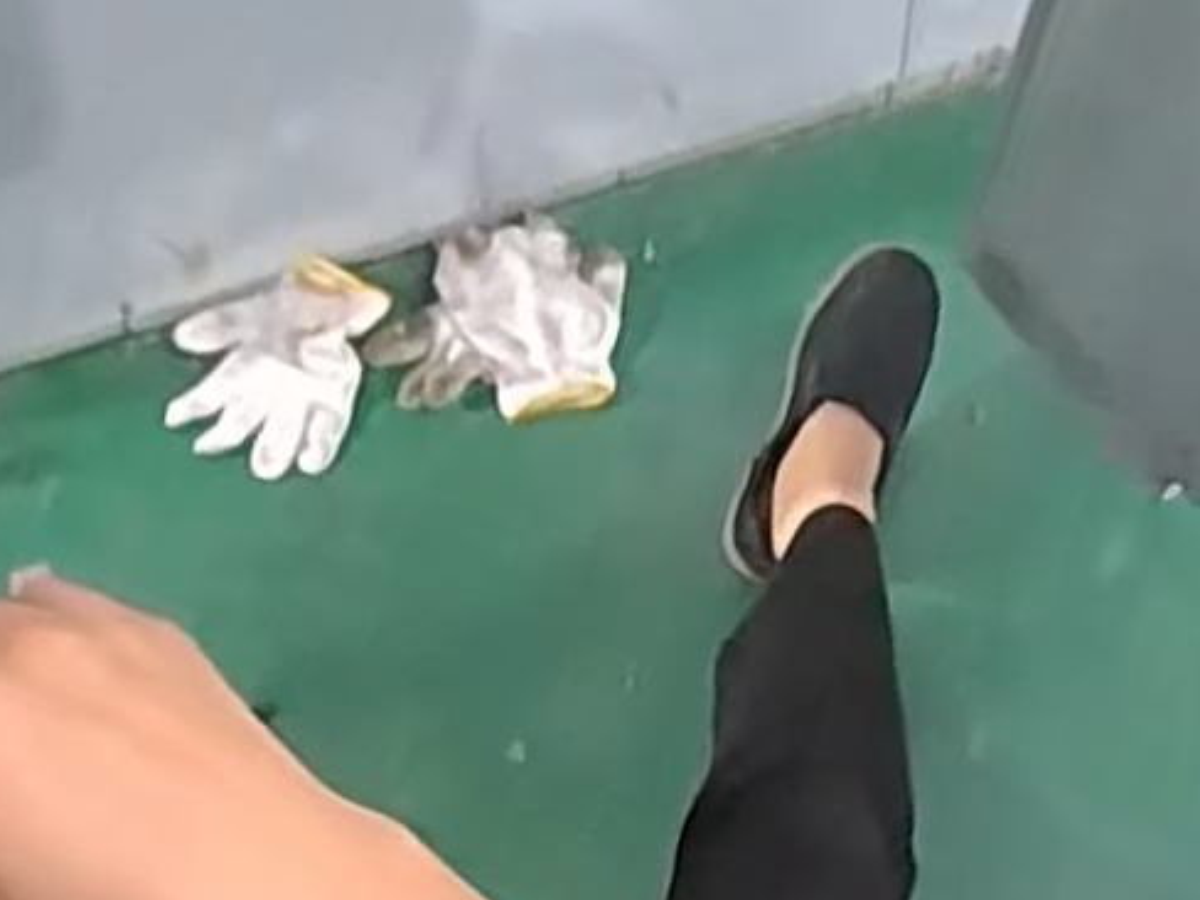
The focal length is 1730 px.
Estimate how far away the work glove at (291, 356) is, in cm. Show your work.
Endpoints: (332, 261), (258, 480)
Actual size ≈ 17.0 cm
Size in pixels = √((332 − 258)² + (480 − 261)²) = 231 px
Distance from the camera = focal length × actual size / size in pixels = 1730 × 17.0 / 231 = 127.3 cm
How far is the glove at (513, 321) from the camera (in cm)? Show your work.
Endpoints: (371, 341), (621, 339)
Actual size ≈ 18.4 cm
Size in pixels = √((621 − 371)² + (341 − 339)²) = 250 px
Distance from the camera = focal length × actual size / size in pixels = 1730 × 18.4 / 250 = 127.3 cm
